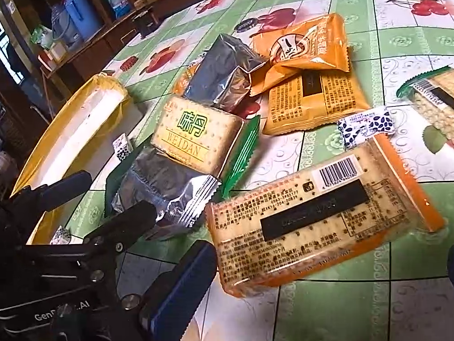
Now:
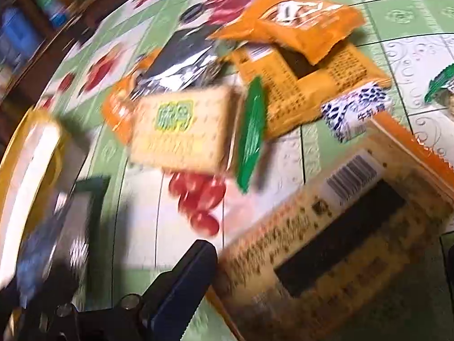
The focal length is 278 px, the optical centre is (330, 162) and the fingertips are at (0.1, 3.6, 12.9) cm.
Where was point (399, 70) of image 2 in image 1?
[388, 77]
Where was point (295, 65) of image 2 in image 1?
[307, 85]
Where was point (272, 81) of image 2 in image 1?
[286, 94]
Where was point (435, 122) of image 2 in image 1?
[404, 113]
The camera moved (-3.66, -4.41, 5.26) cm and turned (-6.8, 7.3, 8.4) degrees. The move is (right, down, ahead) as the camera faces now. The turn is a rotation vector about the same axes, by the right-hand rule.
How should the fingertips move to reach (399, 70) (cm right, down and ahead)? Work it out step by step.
Same point in image 1: (388, 77)
Lens distortion: small
Without the rotation = (388, 77) rotated by (6.8, -7.3, -8.4) degrees = (338, 36)
Shift in x = 338 - 399 = -61 px
Pixels from centre = 338 - 330 = 8 px
Depth = (focal length * move right - pixels from centre * move ahead) / shift = (278 * (-3.66) - 8 * 5.26) / (-61) = (-1017.48 - 42.08) / (-61) = -1059.56 / (-61) = 17.4 cm
Right of the camera ≈ 4.6 cm
Down from the camera ≈ -6.2 cm
From the fingertips = (right, down, depth) - fingertips = (4.6, -6.2, 17.4) - (0.1, 3.6, 12.9) = (4.5, -9.8, 4.5) cm
Between the fingers? no
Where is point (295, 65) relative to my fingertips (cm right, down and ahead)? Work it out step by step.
Same point in image 1: (307, 85)
Lens distortion: small
Without the rotation = (307, 85) rotated by (6.8, -7.3, -8.4) degrees = (255, 53)
Shift in x = 255 - 295 = -40 px
Pixels from centre = 255 - 330 = -75 px
Depth = (focal length * move right - pixels from centre * move ahead) / shift = (278 * (-3.66) - (-75) * 5.26) / (-40) = (-1017.48 - (-394.5)) / (-40) = -622.98 / (-40) = 15.6 cm
Right of the camera ≈ -2.1 cm
Down from the camera ≈ -5.8 cm
From the fingertips = (right, down, depth) - fingertips = (-2.1, -5.8, 15.6) - (0.1, 3.6, 12.9) = (-2.2, -9.4, 2.7) cm
Between the fingers? no
